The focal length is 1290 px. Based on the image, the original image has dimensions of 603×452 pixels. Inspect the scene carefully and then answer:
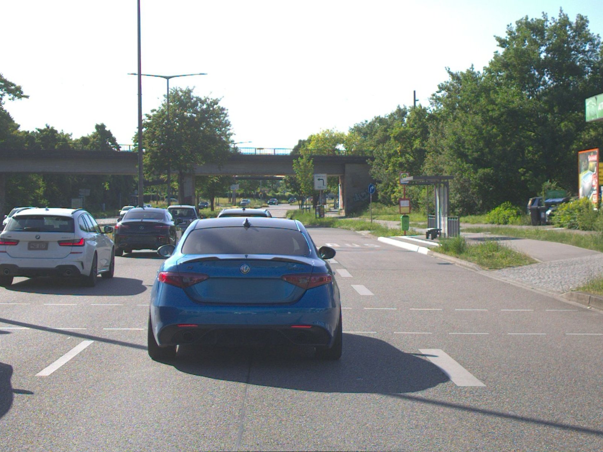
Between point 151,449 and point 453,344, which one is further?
point 453,344

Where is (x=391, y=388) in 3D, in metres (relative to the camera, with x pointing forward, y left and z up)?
(11.08, -0.77, -1.39)

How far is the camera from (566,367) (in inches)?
503

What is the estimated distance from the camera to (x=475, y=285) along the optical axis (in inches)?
1053

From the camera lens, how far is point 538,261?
3483 centimetres

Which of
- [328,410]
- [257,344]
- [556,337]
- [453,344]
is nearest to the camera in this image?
[328,410]

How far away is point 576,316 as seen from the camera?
19.2m

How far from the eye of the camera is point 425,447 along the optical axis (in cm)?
839

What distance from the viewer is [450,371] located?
1236 cm

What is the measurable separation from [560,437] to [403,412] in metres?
1.43

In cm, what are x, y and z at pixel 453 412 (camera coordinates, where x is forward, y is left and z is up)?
(979, -115, -140)

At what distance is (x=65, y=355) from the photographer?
43.4 ft

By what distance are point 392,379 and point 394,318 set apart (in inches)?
266

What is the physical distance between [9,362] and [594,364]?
5825 millimetres

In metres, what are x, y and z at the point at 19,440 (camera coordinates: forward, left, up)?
(8.45, 1.85, -1.40)

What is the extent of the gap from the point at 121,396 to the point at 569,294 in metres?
14.6

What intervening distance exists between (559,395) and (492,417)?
1422 mm

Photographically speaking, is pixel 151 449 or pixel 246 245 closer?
pixel 151 449

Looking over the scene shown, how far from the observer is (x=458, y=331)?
16.6 metres

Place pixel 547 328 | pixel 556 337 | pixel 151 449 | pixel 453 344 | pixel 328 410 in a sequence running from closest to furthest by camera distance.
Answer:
pixel 151 449, pixel 328 410, pixel 453 344, pixel 556 337, pixel 547 328

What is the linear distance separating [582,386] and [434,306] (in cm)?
959

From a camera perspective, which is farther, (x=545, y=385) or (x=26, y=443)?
(x=545, y=385)

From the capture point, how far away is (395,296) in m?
22.9
